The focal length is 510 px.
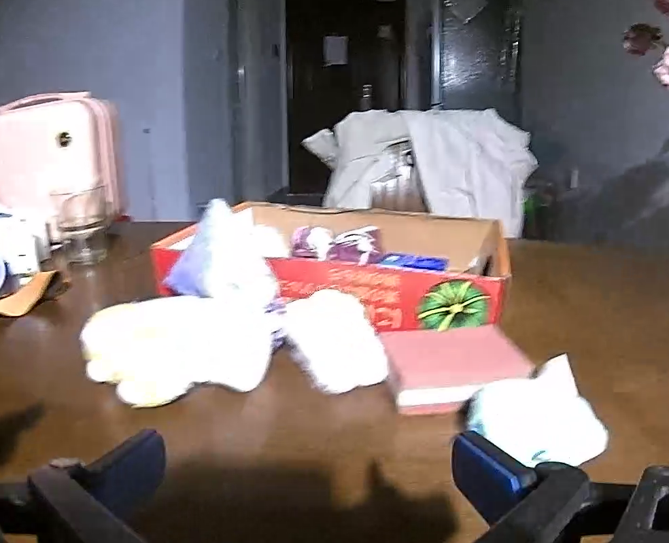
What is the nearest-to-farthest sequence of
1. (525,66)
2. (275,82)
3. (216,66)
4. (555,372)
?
1. (555,372)
2. (525,66)
3. (216,66)
4. (275,82)

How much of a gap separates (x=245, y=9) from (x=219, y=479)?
4.300 meters

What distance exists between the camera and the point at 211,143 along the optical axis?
3.388 meters

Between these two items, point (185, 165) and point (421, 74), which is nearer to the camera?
point (185, 165)

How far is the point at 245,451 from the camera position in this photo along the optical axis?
11.83 inches

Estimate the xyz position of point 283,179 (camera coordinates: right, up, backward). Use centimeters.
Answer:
(-52.2, 95.7, -514.9)

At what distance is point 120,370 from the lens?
13.07 inches

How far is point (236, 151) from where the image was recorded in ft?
13.014

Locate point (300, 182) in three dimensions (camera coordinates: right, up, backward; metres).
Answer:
(-0.344, 0.927, -5.198)

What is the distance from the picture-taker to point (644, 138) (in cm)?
120.6

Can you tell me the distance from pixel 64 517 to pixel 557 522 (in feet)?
0.262

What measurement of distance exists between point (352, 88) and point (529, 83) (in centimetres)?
248.9

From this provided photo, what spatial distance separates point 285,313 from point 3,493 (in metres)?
0.332

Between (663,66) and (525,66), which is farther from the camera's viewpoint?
(525,66)

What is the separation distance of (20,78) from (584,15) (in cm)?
335.7

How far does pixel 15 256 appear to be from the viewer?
2.051 ft

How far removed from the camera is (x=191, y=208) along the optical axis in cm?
318.1

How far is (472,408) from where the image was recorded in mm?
307

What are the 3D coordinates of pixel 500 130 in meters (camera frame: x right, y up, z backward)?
(0.434, 0.375, -1.240)

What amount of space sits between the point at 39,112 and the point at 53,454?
0.625 metres

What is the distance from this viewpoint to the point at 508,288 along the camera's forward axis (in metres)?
0.585

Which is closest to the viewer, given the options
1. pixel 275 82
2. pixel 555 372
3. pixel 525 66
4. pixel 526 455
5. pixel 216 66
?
pixel 526 455

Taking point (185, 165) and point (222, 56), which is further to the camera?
point (222, 56)
